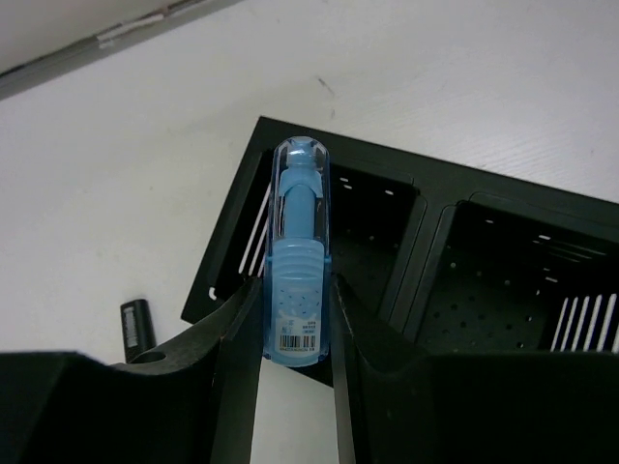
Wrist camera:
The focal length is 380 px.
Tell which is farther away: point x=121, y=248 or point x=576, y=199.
That would be point x=121, y=248.
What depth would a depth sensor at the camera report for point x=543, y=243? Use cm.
It's roughly 17.1 cm from the lens.
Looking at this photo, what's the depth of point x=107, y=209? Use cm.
35.9 cm or so.
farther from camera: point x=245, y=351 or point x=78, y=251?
I'd go with point x=78, y=251.
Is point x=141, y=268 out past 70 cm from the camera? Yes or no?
No
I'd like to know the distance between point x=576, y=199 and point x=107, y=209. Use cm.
Looks like 36.4 cm.
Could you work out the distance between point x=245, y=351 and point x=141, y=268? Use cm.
27.9 cm or so.
